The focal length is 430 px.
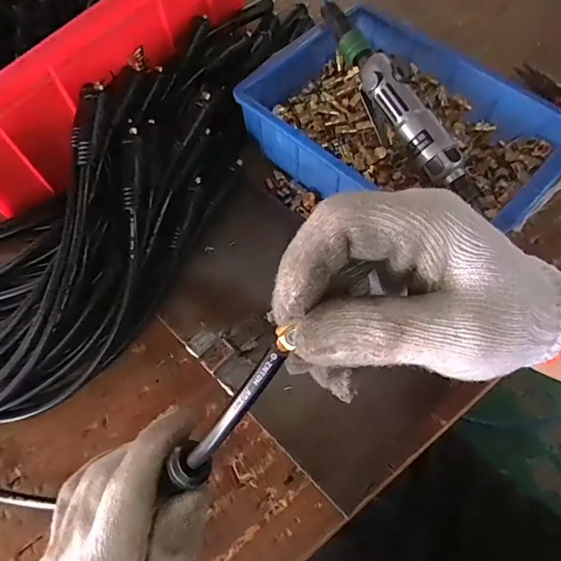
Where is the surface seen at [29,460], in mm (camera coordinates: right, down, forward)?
(-216, 155, 381)

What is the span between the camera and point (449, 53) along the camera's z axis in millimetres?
453

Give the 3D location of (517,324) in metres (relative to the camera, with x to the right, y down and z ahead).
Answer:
(0.096, 0.018, 0.174)

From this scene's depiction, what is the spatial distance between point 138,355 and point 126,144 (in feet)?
0.65

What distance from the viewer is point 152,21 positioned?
0.46 metres

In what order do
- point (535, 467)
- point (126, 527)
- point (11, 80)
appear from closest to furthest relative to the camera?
point (126, 527)
point (11, 80)
point (535, 467)

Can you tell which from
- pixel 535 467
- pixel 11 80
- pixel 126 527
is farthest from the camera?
pixel 535 467

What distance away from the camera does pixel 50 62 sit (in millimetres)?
402

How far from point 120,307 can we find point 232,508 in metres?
0.20

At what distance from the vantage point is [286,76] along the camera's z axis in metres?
0.48

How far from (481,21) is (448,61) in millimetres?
318

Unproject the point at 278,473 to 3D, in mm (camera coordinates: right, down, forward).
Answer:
(-2, 162, 368)

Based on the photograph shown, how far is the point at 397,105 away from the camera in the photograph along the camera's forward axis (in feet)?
1.40

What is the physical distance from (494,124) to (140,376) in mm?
447

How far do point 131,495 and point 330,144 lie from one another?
1.279 feet

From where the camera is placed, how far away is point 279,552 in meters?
0.34

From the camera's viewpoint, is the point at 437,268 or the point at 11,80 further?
the point at 11,80

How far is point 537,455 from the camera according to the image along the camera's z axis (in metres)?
1.02

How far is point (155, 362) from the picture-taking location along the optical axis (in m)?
0.41

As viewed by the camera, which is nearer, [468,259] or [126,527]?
[468,259]

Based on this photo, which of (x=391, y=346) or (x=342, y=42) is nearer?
(x=391, y=346)

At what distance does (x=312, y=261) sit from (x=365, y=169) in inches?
12.62

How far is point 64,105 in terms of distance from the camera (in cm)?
44.1
